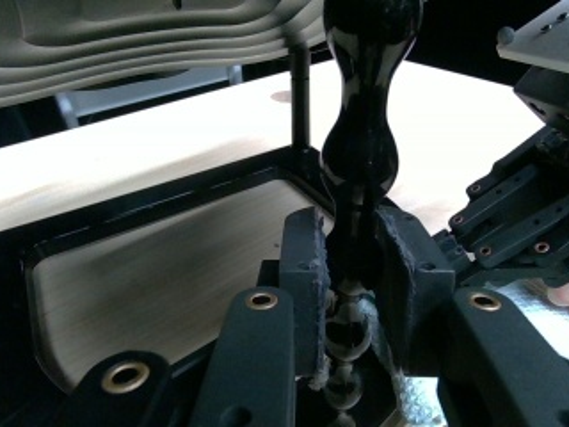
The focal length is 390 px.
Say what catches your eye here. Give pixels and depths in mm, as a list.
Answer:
- turned black post [365, 145]: 81 mm

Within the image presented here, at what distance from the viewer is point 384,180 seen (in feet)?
0.276

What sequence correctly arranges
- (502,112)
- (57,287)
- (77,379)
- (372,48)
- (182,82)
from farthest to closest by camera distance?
1. (182,82)
2. (502,112)
3. (57,287)
4. (77,379)
5. (372,48)

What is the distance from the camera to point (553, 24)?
136mm

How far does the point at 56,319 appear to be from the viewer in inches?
8.96

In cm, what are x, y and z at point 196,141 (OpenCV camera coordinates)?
(-8.9, -7.4, 40.4)

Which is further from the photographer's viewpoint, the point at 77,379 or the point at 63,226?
the point at 63,226

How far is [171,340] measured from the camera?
21.0 centimetres

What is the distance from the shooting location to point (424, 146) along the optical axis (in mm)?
377

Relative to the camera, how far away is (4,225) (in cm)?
29.8

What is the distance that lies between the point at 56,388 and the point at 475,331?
19.6 centimetres

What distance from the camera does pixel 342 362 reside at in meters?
0.102

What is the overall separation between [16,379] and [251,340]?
18.4 centimetres

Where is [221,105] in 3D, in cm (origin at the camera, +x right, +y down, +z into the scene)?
(-7.6, -13.2, 48.1)

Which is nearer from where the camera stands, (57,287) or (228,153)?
(57,287)

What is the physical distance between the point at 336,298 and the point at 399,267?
0.022 m

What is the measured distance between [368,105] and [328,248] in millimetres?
35

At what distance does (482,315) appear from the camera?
0.210 feet
